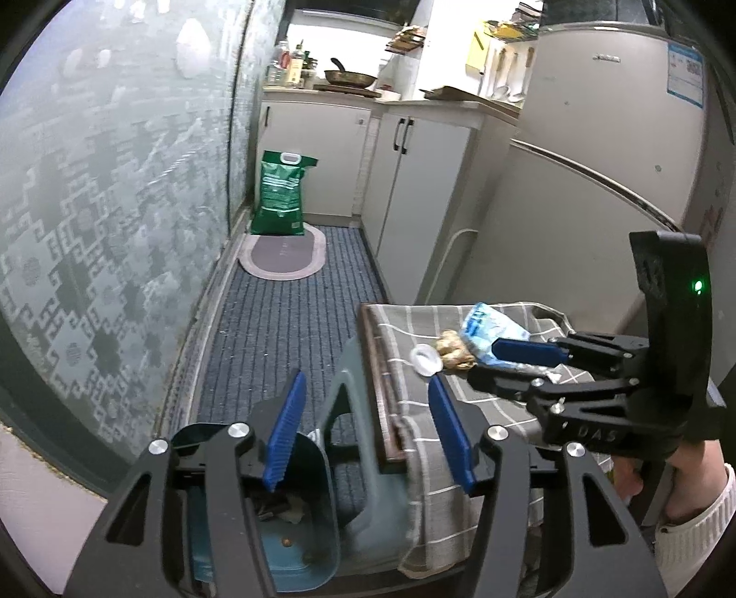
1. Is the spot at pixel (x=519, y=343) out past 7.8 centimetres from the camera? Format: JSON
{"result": true}
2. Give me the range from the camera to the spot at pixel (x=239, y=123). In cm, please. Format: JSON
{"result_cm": 93.5}
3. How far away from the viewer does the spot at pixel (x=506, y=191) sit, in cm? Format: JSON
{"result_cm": 50.1}
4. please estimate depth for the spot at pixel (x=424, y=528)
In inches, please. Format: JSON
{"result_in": 5.8}
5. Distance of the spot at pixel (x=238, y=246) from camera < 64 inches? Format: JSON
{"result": true}
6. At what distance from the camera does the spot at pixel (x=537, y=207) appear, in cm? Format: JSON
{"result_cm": 41.6}
